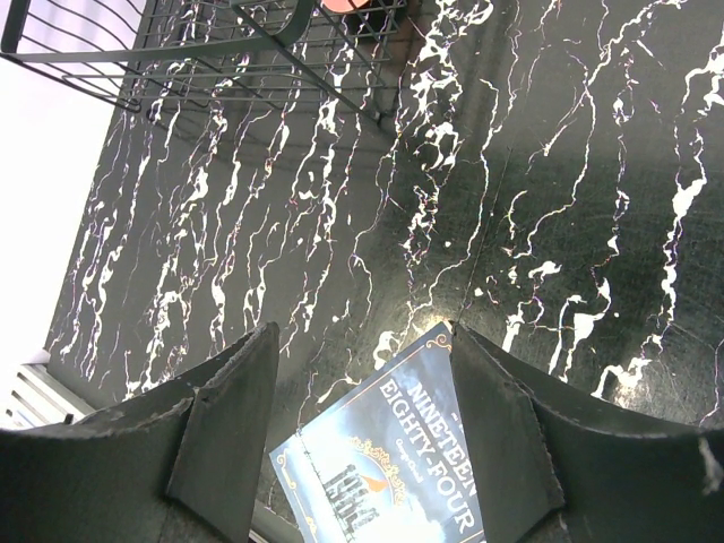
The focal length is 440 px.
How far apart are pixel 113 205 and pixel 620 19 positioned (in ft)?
2.05

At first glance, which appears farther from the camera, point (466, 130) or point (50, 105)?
point (50, 105)

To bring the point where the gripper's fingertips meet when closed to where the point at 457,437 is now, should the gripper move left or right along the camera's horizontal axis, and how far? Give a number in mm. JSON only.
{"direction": "right", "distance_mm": 70}

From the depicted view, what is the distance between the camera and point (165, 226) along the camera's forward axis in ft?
1.82

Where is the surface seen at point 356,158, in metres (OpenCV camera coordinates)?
(-0.009, -0.114, 0.431)

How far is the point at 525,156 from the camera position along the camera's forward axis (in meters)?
0.35

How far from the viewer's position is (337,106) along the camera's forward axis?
0.45 meters

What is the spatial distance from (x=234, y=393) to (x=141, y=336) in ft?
1.68

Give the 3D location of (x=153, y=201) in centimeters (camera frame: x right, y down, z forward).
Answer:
(-27.8, -9.7, 57.5)

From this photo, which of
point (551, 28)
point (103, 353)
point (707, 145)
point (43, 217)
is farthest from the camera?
point (43, 217)

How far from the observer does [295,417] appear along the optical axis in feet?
1.39

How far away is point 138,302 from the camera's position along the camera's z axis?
561 millimetres

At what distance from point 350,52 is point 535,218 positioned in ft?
0.86

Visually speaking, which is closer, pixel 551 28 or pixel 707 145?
pixel 707 145

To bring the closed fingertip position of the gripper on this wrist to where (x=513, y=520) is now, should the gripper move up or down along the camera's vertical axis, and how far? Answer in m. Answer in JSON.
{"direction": "down", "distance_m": 0.028}

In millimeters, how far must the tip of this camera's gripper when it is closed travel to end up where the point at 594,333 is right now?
233

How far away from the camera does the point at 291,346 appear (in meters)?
0.44

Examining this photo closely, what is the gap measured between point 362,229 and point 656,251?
235 mm

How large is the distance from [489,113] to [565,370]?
0.22 metres

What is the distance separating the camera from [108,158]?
64.0cm

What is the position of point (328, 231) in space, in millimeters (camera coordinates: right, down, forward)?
(-37, -44, 435)

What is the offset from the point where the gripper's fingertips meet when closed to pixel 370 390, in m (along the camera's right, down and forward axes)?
(0.005, 0.077, 0.223)

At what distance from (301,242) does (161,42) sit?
1.335 feet

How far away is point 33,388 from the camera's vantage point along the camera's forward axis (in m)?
0.65

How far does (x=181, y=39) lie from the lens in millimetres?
597

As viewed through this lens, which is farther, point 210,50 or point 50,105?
point 50,105

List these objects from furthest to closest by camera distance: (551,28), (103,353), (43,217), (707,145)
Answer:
(43,217)
(103,353)
(551,28)
(707,145)
